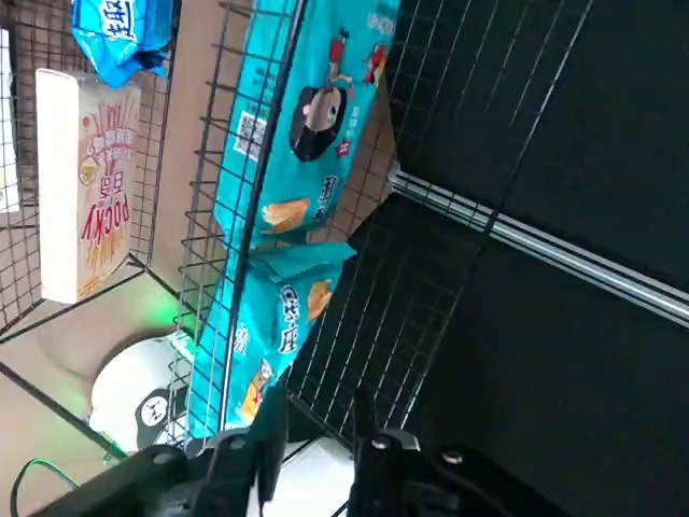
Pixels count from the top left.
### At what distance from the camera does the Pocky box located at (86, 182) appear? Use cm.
roughly 27.6 cm

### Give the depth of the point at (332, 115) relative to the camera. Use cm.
roughly 15.4 cm

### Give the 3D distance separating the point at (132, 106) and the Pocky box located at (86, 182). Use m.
roughly 0.073 m

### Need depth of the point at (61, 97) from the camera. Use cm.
roughly 24.8 cm

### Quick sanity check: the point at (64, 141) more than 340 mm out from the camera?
no

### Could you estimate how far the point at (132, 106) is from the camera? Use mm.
roughly 310 mm

